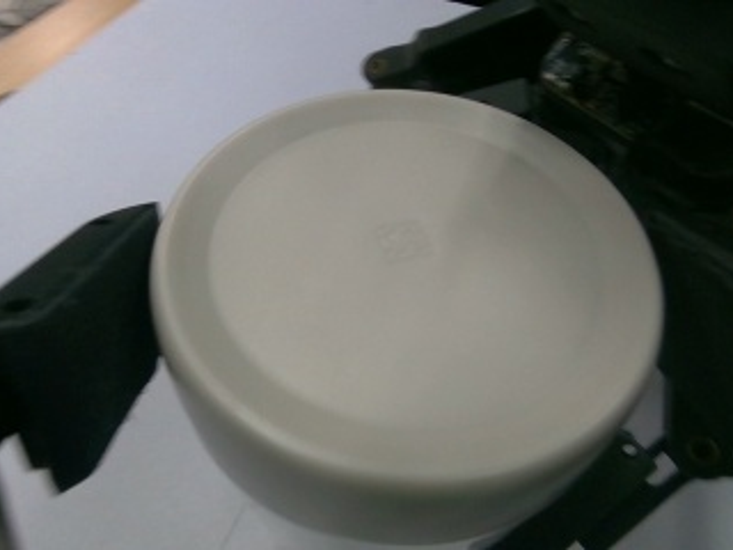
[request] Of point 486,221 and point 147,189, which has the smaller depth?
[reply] point 486,221
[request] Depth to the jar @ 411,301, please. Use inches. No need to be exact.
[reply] 3 in
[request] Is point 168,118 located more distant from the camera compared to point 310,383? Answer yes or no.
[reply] yes
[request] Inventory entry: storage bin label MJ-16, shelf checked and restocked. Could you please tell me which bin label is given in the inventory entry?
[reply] The bin label given in the entry is MJ-16.
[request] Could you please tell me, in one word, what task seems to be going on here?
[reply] Grasping
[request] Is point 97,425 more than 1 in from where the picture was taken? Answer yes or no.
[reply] yes
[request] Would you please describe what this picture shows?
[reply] A round, pale object with a smooth, rimmed flat face and a faint mark at its centre sits between dark gripper parts above a light surface.
